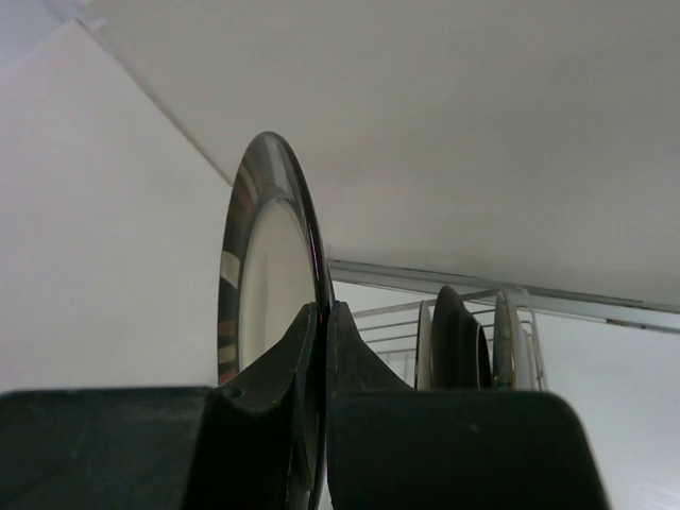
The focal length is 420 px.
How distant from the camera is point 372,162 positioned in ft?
1.91

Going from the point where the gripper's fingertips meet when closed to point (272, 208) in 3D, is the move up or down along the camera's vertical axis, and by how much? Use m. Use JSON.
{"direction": "up", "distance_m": 0.045}

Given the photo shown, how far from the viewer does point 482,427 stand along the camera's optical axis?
3.1 centimetres

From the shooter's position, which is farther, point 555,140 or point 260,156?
point 555,140

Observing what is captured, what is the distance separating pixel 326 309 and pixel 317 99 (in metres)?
0.46

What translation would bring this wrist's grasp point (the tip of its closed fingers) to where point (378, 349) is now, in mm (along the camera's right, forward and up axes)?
(65, 535, -129)

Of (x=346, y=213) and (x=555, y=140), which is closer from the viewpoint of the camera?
(x=555, y=140)

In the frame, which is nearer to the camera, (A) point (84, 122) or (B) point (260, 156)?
(B) point (260, 156)

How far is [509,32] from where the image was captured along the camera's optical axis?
1.209 feet

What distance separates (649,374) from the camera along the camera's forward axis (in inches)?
18.57

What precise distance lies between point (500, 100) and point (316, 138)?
0.874 feet

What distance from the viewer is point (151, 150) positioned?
0.69m

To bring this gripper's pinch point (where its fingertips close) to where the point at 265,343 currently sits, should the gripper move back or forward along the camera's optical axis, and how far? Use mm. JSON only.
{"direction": "forward", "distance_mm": 106}

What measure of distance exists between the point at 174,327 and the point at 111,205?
0.23 m

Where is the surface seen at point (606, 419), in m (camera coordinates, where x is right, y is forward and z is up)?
(0.296, 0.466, -0.181)

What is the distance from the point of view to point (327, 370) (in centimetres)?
8.8

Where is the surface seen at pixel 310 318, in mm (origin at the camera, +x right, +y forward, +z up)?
(-9, 125, -18)

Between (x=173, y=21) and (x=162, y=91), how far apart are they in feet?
0.53

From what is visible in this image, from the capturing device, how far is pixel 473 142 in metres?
0.48

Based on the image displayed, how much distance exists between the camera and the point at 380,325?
0.71 m

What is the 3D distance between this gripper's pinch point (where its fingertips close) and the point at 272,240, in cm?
9.2

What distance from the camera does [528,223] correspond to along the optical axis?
0.53m

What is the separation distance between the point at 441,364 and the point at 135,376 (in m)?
0.55

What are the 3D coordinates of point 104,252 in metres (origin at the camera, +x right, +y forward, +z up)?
(-0.368, 0.646, 0.009)

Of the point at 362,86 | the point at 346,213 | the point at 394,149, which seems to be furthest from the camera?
the point at 346,213

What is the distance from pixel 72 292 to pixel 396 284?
518mm

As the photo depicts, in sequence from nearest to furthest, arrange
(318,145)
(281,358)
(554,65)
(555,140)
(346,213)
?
(281,358) → (554,65) → (555,140) → (318,145) → (346,213)
